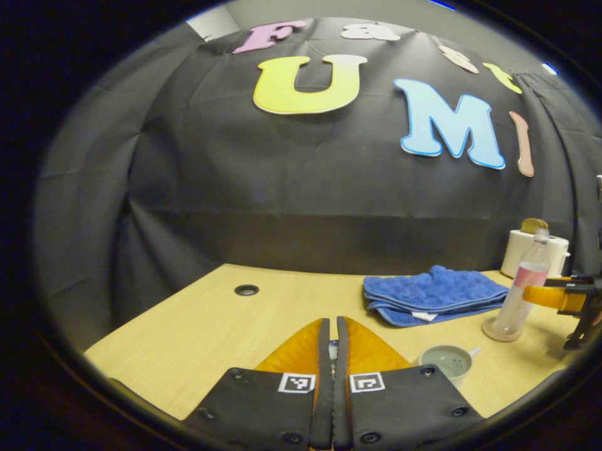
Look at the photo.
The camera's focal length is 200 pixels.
**I'd like the distance from the camera to the spot at pixel (315, 99).
Options: 21.2 cm | 45.2 cm**
45.2 cm

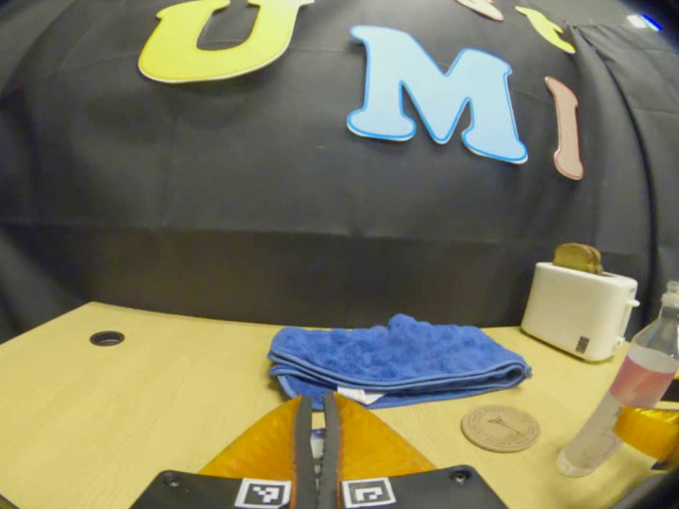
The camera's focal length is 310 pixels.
**I'd like the distance from the camera to the spot at pixel (317, 176).
Options: 34.2 cm | 48.3 cm**
48.3 cm

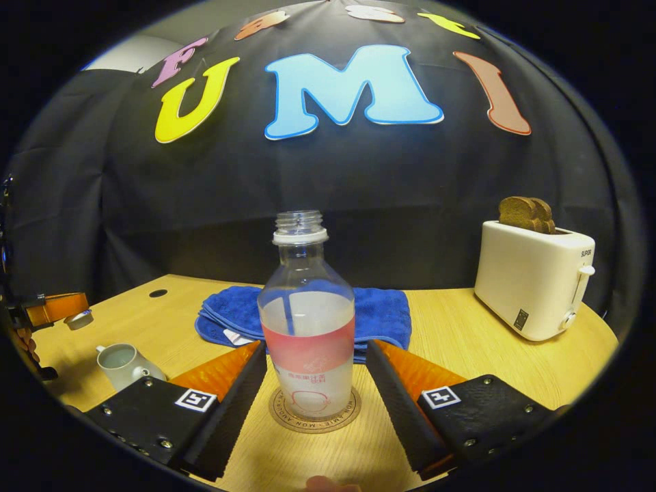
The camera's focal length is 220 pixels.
**I'd like the distance from the camera to the spot at pixel (146, 318).
Options: 31.1 cm | 14.2 cm**
31.1 cm

